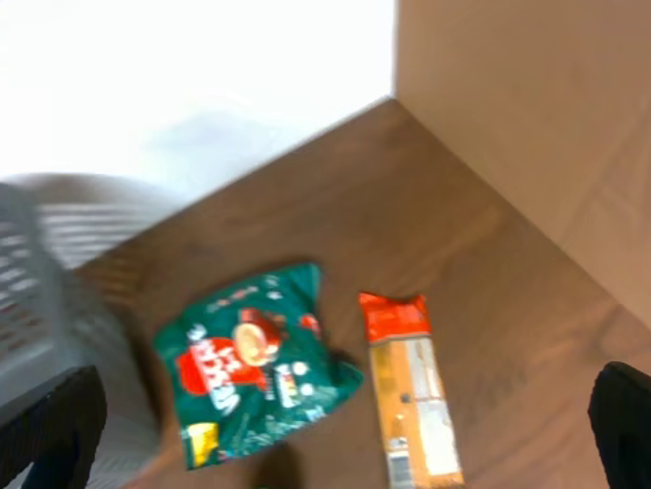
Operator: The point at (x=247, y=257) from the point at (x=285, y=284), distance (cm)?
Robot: 13.4 centimetres
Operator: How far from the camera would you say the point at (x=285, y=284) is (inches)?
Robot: 23.1 inches
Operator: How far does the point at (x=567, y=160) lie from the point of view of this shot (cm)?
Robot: 53.9 centimetres
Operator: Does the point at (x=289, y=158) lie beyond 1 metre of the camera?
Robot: no
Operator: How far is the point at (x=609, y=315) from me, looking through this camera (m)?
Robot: 0.582 metres
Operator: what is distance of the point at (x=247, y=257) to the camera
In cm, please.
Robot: 69.7 centimetres
